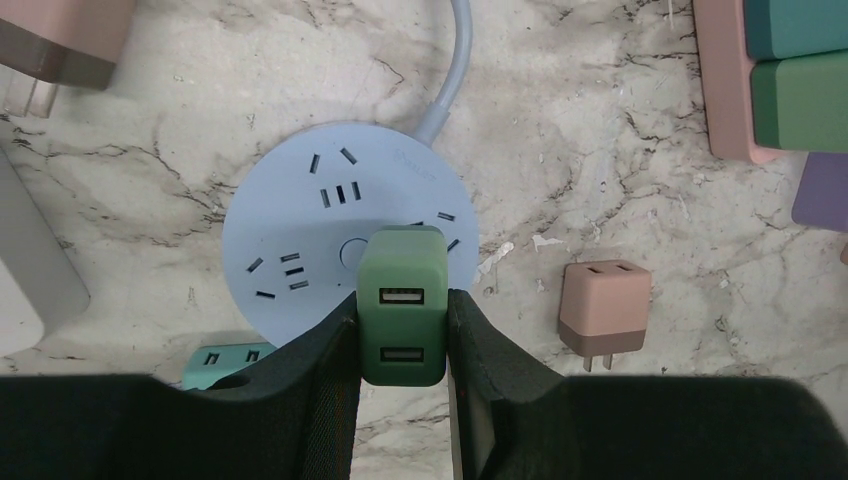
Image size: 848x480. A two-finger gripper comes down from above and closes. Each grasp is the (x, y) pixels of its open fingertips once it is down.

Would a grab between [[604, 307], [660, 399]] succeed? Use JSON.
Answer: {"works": false, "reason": "finger_hits_object"}

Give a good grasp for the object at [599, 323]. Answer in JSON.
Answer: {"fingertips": [[579, 367], [627, 229]]}

